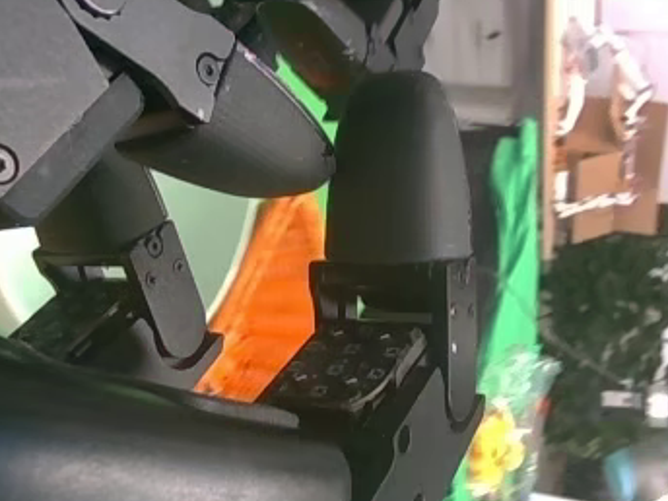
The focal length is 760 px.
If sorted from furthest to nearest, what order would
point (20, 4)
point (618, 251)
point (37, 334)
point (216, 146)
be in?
point (618, 251) → point (37, 334) → point (216, 146) → point (20, 4)

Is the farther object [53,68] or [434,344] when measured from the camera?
[434,344]

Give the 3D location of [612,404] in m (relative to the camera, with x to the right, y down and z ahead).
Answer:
(0.471, 0.261, 1.249)

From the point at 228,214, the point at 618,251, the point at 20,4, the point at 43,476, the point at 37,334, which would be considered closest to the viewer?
the point at 43,476

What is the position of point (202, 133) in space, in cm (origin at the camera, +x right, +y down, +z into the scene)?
(-1.8, -1.7, 10.8)

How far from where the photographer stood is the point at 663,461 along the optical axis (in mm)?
1516

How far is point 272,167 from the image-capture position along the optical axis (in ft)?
0.403

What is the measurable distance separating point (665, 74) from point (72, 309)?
241.7cm

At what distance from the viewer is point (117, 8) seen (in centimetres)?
9.2

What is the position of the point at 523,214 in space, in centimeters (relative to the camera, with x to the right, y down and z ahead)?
(32.4, -6.1, 128.7)

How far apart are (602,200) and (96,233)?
2.292 metres

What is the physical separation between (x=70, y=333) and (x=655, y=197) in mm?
2450

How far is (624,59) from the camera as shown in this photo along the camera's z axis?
215.6 cm

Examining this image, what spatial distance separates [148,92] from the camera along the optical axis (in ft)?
0.332

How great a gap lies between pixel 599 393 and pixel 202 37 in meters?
1.283

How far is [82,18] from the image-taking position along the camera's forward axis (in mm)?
90

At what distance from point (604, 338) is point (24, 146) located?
4310 mm

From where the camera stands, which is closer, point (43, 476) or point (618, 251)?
point (43, 476)

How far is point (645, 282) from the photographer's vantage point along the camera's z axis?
397.5cm

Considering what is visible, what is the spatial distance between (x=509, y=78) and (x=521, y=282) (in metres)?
1.030

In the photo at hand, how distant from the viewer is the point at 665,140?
2317 millimetres

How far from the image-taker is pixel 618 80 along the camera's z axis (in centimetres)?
217.3

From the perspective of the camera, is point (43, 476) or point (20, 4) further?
point (20, 4)
